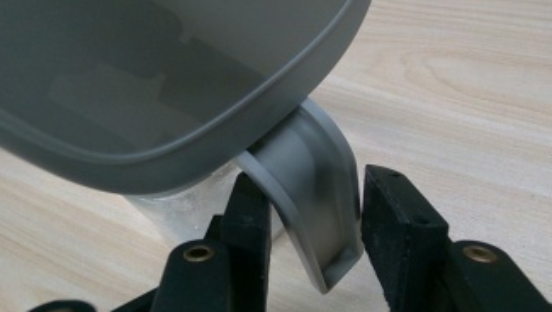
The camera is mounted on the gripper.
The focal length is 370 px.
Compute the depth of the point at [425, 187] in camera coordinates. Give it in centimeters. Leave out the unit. 16.7
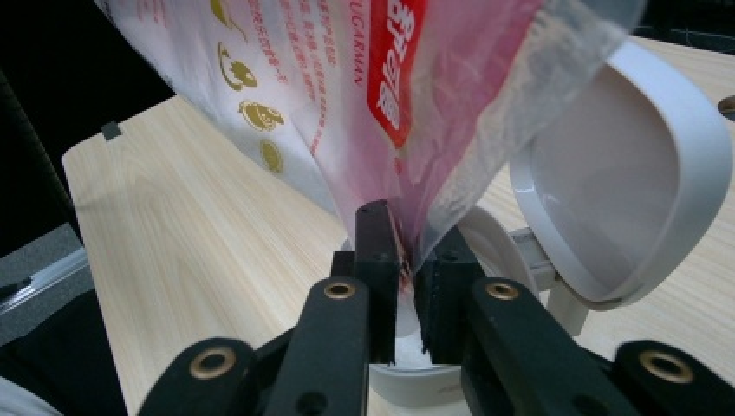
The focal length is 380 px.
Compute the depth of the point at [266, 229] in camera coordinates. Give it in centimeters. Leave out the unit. 32.9
